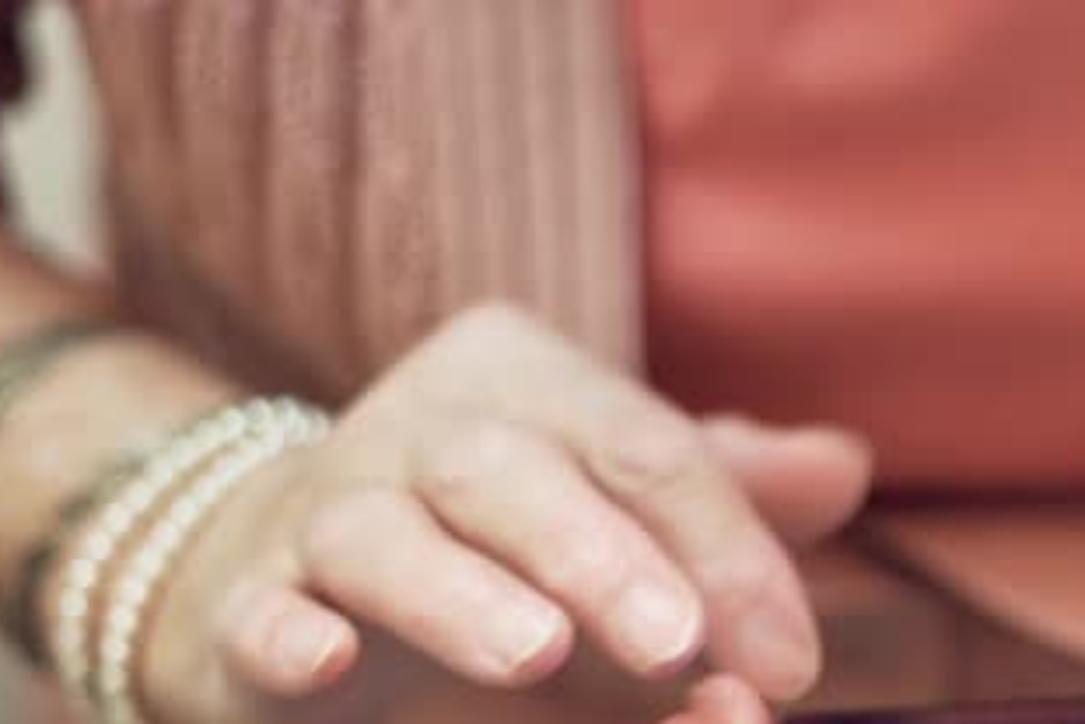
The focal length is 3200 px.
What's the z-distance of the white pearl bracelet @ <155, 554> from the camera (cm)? Around 51.7 cm
